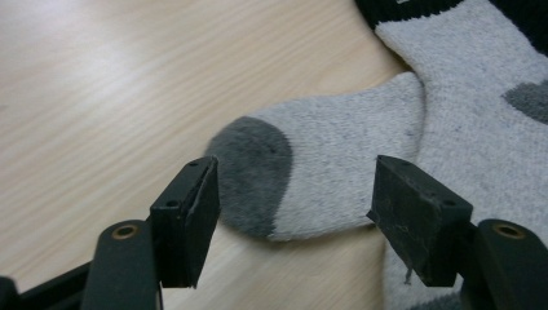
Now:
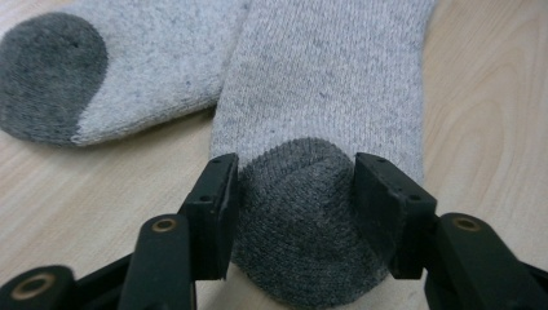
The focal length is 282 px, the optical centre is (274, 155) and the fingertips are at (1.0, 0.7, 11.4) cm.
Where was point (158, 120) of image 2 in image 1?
[337, 232]
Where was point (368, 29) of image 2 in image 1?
[532, 178]
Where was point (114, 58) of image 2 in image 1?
[296, 164]
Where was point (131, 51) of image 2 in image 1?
[310, 159]
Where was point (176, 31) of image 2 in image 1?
[347, 147]
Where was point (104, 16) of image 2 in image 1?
[291, 126]
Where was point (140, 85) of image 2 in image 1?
[321, 195]
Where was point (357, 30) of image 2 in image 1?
[520, 178]
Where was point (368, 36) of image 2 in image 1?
[532, 186]
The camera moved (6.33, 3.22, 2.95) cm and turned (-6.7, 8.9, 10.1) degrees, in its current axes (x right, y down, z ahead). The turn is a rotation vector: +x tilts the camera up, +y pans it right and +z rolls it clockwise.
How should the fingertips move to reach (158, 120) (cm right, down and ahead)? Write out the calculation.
In image 1: (337, 232)
Lens distortion: small
Without the rotation = (337, 232) rotated by (6.7, -8.9, -10.1) degrees = (301, 188)
Parallax in x = 301 - 158 = 143 px
Pixels from centre = 301 - 274 = 27 px
Depth = (focal length * move right - pixels from centre * move ahead) / parallax = (282 * 6.33 - 27 * 2.95) / 143 = (1785.06 - 79.65) / 143 = 1705.41 / 143 = 11.9 cm
Right of the camera = (x - centre x) * depth / focal length = (158 - 274) * 11.9 / 282 = -4.9 cm
Down from the camera = (y - centre y) * depth / focal length = (120 - 155) * 11.9 / 282 = -1.5 cm
From the fingertips = (right, down, depth) - fingertips = (-4.9, -1.5, 11.9) - (1.0, 0.7, 11.4) = (-5.9, -2.2, 0.5) cm
Would the fingertips close on that exact spot? no
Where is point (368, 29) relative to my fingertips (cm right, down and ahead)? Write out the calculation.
In image 1: (532, 178)
Lens distortion: small
Without the rotation = (532, 178) rotated by (6.7, -8.9, -10.1) degrees = (460, 107)
Parallax in x = 460 - 368 = 92 px
Pixels from centre = 460 - 274 = 186 px
Depth = (focal length * move right - pixels from centre * move ahead) / parallax = (282 * 6.33 - 186 * 2.95) / 92 = (1785.06 - 548.7) / 92 = 1236.36 / 92 = 13.4 cm
Right of the camera = (x - centre x) * depth / focal length = (368 - 274) * 13.4 / 282 = 4.5 cm
Down from the camera = (y - centre y) * depth / focal length = (29 - 155) * 13.4 / 282 = -6.0 cm
From the fingertips = (right, down, depth) - fingertips = (4.5, -6.0, 13.4) - (1.0, 0.7, 11.4) = (3.5, -6.7, 2.0) cm
Would the fingertips close on that exact spot? no
